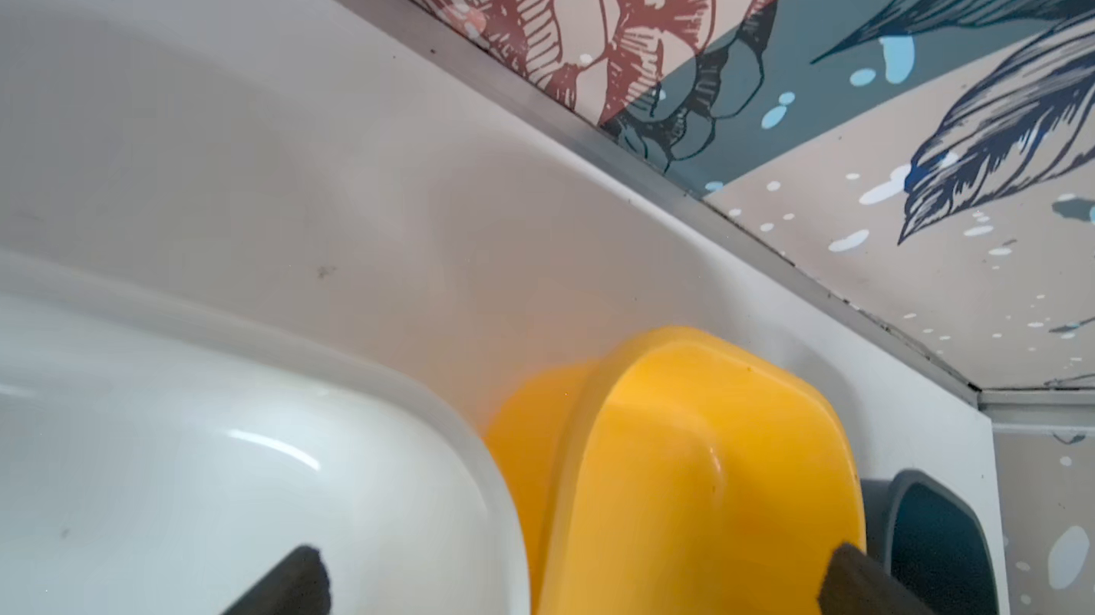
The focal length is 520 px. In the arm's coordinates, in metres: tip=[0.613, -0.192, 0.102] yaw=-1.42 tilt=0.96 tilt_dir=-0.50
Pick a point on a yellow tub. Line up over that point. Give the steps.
Yellow tub: at (674, 458)
Where the gripper would land: (448, 531)
Gap right in the picture ≈ 0.128 m
Gap up in the picture ≈ 0.007 m
Picture right, in the arm's axes = (cos(yaw), sin(yaw)) = (cos(-1.42), sin(-1.42)) = (0.150, -0.989)
Picture up, in the arm's axes = (-sin(yaw), cos(yaw)) = (0.989, 0.150)
Move = gap right · picture right + gap up · picture up = 0.128 · (0.150, -0.989) + 0.007 · (0.989, 0.150) = (0.026, -0.126) m
Goal = tip + move = (0.613, -0.192) + (0.026, -0.126) = (0.639, -0.318) m
Distance to move = √(0.026² + (-0.126)²) = 0.129 m
Lined up to begin with (within 0.02 m)? 0.129 ≥ 0.02, so no
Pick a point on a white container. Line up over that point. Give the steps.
White container: at (96, 448)
Where the gripper would land: (448, 531)
Gap right in the picture ≈ -0.067 m
Gap up in the picture ≈ 0.019 m
Picture right, in the arm's axes = (cos(yaw), sin(yaw)) = (cos(-1.42), sin(-1.42)) = (0.150, -0.989)
Picture up, in the arm's axes = (-sin(yaw), cos(yaw)) = (0.989, 0.150)
Move = gap right · picture right + gap up · picture up = -0.067 · (0.150, -0.989) + 0.019 · (0.989, 0.150) = (0.009, 0.069) m
Goal = tip + move = (0.613, -0.192) + (0.009, 0.069) = (0.622, -0.123) m
Distance to move = √(0.009² + 0.069²) = 0.070 m
Lined up to begin with (within 0.02 m)? 0.070 ≥ 0.02, so no
